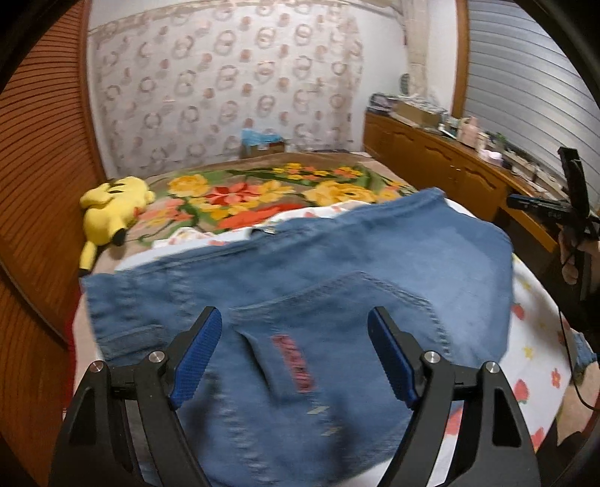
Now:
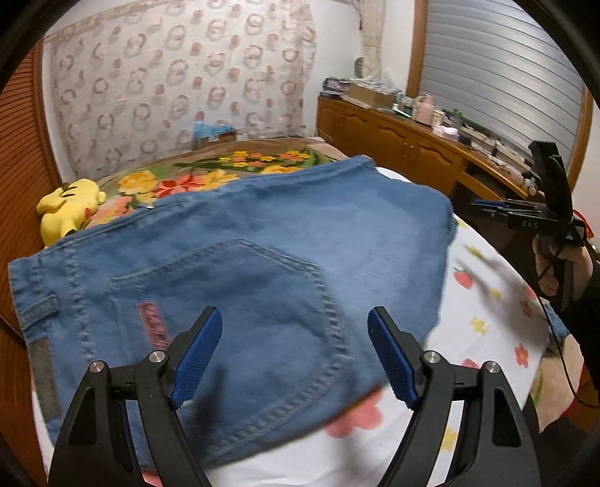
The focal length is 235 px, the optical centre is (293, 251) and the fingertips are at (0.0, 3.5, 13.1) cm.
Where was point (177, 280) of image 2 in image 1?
[307, 311]
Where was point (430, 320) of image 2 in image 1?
[504, 348]
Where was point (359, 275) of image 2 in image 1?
[456, 309]
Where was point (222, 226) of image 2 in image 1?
[342, 257]
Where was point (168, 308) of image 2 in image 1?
[300, 339]
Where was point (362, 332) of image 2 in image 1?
[466, 358]
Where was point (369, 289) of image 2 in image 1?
[465, 322]
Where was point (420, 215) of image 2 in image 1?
[492, 255]
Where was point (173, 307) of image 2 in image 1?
[304, 338]
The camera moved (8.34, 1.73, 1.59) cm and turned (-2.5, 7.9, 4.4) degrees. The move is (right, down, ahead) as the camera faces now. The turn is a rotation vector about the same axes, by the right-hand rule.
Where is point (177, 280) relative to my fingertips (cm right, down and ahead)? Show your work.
Same point in image 1: (307, 311)
Lens distortion: too large to triangulate
Estimated depth ~ 16.1 cm
Right of the camera ~ -8.8 cm
Down from the camera ~ 2.2 cm
From the fingertips = (right, down, depth) - fingertips = (-8.8, 2.2, 16.1) - (0.0, 3.5, 13.1) = (-8.8, -1.3, 3.0) cm
Between the fingers? no
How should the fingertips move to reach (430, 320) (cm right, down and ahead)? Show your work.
Same point in image 1: (504, 348)
Lens distortion: too large to triangulate
Estimated depth ~ 17.8 cm
Right of the camera ~ 12.4 cm
Down from the camera ~ 6.2 cm
From the fingertips = (right, down, depth) - fingertips = (12.4, 6.2, 17.8) - (0.0, 3.5, 13.1) = (12.4, 2.7, 4.7) cm
Between the fingers? no
